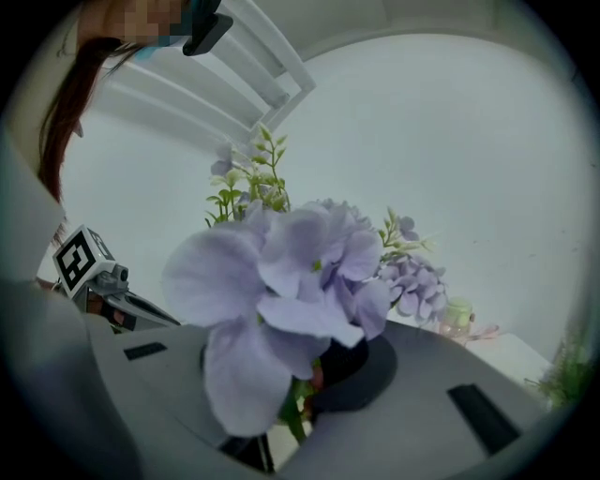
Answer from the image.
What's the camera's distance to the spot at (202, 184)? A rough figure will do.
Answer: about 60 centimeters
distance the spot at (303, 143) and the spot at (201, 202)
A rough figure will do.
Answer: about 56 centimeters
Let me check the distance from the spot at (430, 215) to the spot at (295, 106). A rough figure will do.
Answer: about 88 centimeters
In this picture, how far from the camera is the spot at (303, 143)? A rough figure will do.
Answer: about 60 centimeters
the spot at (430, 215) further from lens than the spot at (295, 106)
Answer: no
